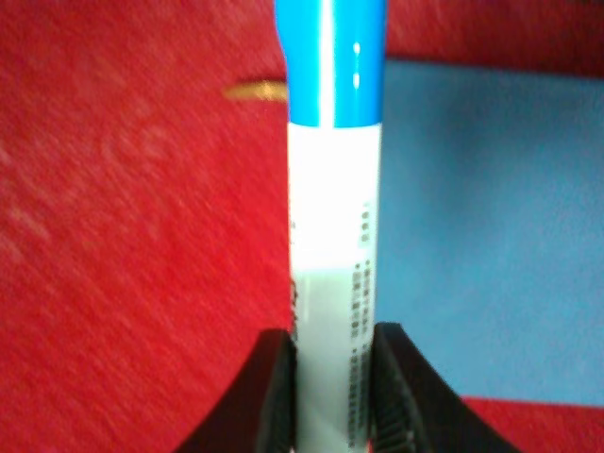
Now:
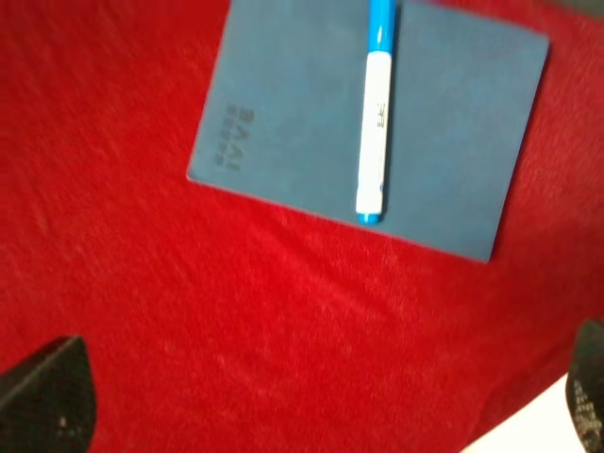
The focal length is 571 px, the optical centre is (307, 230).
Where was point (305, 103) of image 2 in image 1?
[454, 263]
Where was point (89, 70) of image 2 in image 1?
[110, 247]
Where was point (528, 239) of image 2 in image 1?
out of view
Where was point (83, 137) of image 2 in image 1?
[128, 336]
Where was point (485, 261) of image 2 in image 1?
out of view
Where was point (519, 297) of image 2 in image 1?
out of view
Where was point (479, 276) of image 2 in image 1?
out of view
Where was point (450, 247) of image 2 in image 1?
out of view
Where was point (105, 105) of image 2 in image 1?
[148, 290]
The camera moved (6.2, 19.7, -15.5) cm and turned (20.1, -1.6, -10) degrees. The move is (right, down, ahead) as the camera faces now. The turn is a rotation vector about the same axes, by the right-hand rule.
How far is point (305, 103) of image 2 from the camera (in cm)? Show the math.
Match in image 1: (454, 263)
Lens distortion: small
Without the rotation = (454, 263) rotated by (-20.1, 1.6, 10) degrees = (459, 508)
Disparity in y = 508 - 103 = 405 px
Pixels from centre = 508 - 230 = 278 px
Depth = (focal length · move down - pixels from centre · move ahead) / disparity = (571 · 19.7 - 278 · (-15.5)) / 405 = (11248.7 - (-4309)) / 405 = 15557.7 / 405 = 38.4 cm
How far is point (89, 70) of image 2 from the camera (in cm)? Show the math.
Match in image 1: (110, 247)
Lens distortion: small
Without the rotation = (110, 247) rotated by (-20.1, 1.6, 10) degrees = (98, 419)
Disparity in y = 419 - 70 = 349 px
Pixels from centre = 419 - 230 = 189 px
Depth = (focal length · move down - pixels from centre · move ahead) / disparity = (571 · 19.7 - 189 · (-15.5)) / 349 = (11248.7 - (-2929.5)) / 349 = 14178.2 / 349 = 40.6 cm
